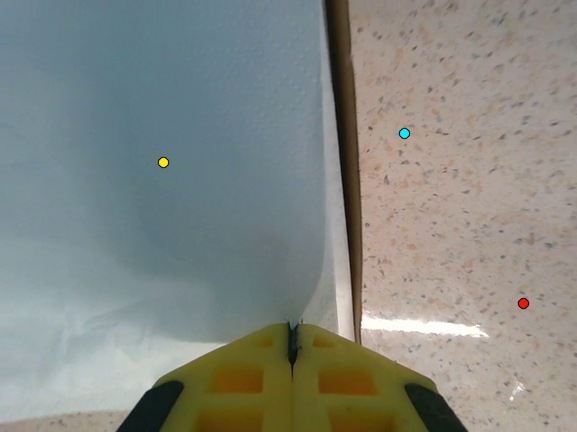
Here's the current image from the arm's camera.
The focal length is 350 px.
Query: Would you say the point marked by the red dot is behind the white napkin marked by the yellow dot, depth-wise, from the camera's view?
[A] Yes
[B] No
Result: [A] Yes
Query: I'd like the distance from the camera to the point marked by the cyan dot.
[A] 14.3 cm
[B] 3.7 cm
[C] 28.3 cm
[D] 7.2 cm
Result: [A] 14.3 cm
